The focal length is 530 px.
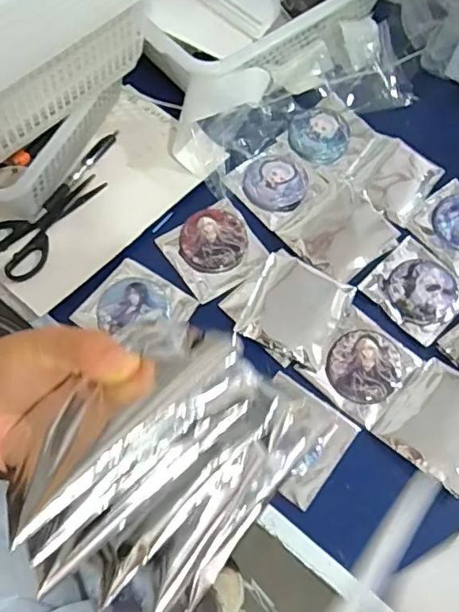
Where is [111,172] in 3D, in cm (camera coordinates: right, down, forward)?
(-13.6, -15.4, 62.7)

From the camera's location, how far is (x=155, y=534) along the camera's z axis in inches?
7.30

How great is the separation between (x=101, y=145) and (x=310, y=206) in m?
0.26

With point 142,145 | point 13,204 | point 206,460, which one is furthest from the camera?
point 142,145

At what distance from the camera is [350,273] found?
0.56m

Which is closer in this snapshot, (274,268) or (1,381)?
(1,381)

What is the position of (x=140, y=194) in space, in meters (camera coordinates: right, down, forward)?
(-0.100, -0.125, 0.611)

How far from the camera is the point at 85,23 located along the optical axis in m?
0.45

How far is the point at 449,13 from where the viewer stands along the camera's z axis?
721 millimetres

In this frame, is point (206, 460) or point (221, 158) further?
point (221, 158)

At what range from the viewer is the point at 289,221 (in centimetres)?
59.5

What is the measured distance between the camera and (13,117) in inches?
19.12

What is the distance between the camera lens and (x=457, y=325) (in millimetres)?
541

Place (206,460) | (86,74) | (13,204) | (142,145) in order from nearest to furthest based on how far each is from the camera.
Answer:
(206,460) → (86,74) → (13,204) → (142,145)

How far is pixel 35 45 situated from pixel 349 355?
38.1cm

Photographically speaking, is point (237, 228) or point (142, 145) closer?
point (237, 228)

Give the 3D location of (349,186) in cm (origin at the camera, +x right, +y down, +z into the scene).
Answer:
(13.3, -13.2, 59.6)

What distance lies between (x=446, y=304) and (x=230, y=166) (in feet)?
0.96

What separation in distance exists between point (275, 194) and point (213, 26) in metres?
0.24

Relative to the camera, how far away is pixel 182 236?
58.2 centimetres

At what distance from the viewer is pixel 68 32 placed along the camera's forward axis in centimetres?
43.6

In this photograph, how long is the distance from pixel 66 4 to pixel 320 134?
1.096 feet

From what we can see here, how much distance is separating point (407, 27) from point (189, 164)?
1.164 ft
